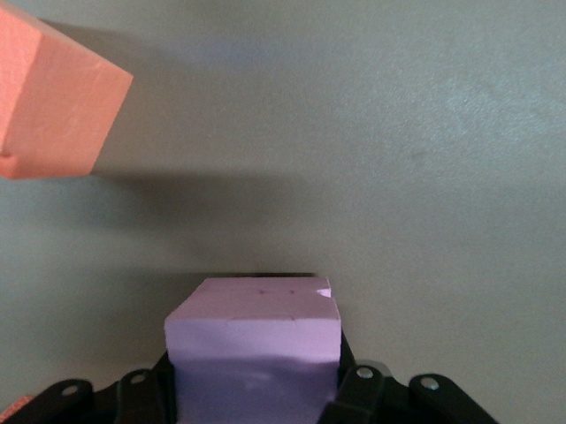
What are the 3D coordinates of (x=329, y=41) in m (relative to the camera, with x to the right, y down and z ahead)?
(0.022, -0.084, 0.166)

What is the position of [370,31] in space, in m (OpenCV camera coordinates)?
(0.041, -0.088, 0.163)

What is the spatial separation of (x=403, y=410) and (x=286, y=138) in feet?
0.416

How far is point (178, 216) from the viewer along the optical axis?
0.611 feet

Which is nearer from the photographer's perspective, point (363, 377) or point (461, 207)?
point (363, 377)

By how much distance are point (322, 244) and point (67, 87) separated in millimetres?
135

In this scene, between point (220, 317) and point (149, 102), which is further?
point (149, 102)

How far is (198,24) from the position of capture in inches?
6.67

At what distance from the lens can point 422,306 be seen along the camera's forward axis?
0.602ft

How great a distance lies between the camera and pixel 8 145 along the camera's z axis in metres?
0.125

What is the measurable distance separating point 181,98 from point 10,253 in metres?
0.138

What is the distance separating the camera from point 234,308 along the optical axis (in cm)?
12.5

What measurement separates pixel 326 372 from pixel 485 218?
118 mm

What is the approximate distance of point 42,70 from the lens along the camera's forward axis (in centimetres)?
12.1

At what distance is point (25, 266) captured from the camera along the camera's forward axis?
0.199 meters

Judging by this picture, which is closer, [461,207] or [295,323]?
[295,323]

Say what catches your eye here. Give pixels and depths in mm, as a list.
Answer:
- pale pink foam cube (254,339): 113 mm

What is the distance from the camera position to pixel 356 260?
182mm
